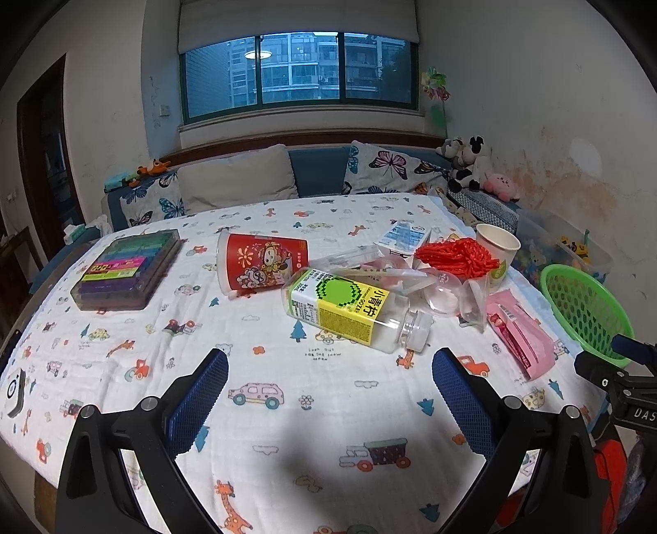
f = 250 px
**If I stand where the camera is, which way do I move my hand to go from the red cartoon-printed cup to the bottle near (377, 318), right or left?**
Right

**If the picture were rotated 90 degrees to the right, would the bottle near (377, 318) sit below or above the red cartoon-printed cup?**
Below

